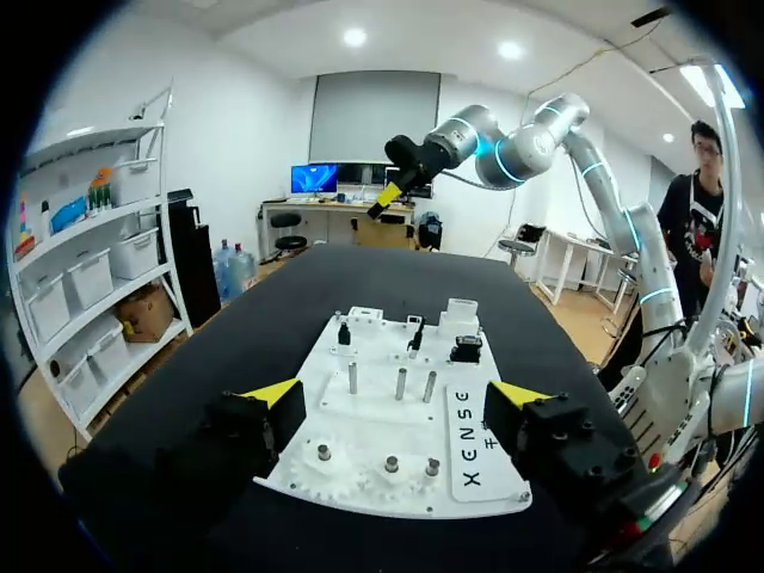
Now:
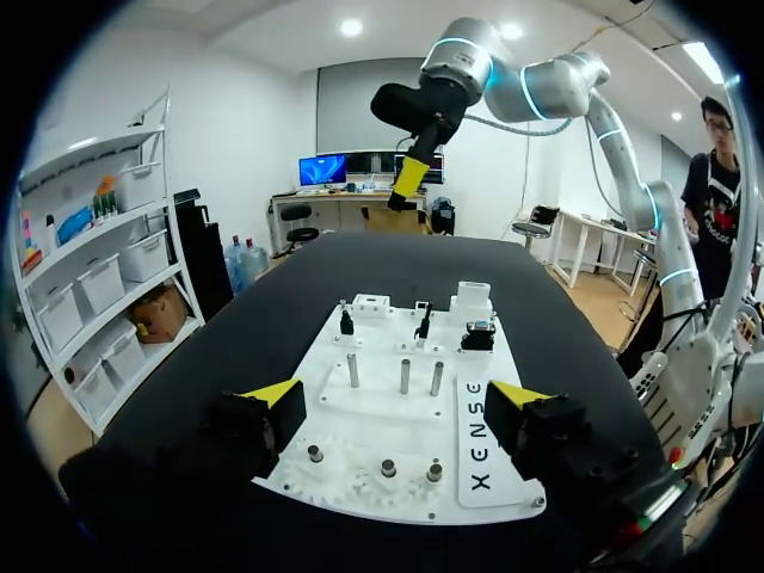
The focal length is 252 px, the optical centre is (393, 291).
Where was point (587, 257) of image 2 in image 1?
[572, 275]
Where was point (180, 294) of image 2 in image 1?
[168, 295]
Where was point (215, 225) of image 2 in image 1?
[205, 227]
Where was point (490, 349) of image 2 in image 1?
[476, 361]
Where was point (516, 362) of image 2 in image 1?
[501, 374]
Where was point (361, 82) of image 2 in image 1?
[357, 92]
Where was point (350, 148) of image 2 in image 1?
[342, 158]
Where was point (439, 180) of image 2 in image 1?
[428, 195]
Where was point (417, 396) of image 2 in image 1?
[410, 403]
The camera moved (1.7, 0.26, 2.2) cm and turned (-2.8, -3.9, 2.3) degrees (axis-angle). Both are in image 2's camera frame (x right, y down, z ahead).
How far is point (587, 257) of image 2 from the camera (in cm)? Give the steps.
Same point in image 1: (572, 275)
Lens distortion: too large to triangulate
Estimated depth ≈ 252.5 cm
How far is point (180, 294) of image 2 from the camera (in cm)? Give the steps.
Same point in image 1: (168, 295)
Lens distortion: too large to triangulate
Estimated depth ≈ 120.6 cm
